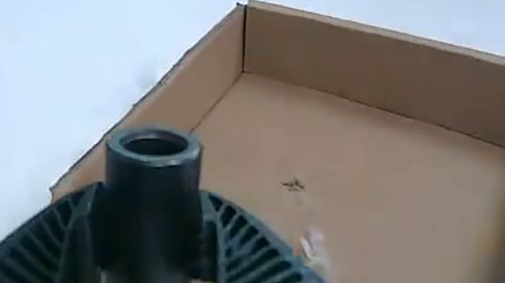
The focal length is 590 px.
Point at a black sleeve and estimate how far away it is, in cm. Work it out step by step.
Position in the image: (152, 188)
Edge pixels: (108, 224), (203, 230)
Span in the image = √((203 - 108)² + (230 - 224)²) = 95 px
Physical span ≈ 1.9 cm
Distance = focal length × physical span / span in the image = 590 × 1.9 / 95 = 11.8 cm
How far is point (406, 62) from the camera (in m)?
0.265
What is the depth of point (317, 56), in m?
0.285
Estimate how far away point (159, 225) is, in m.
0.115
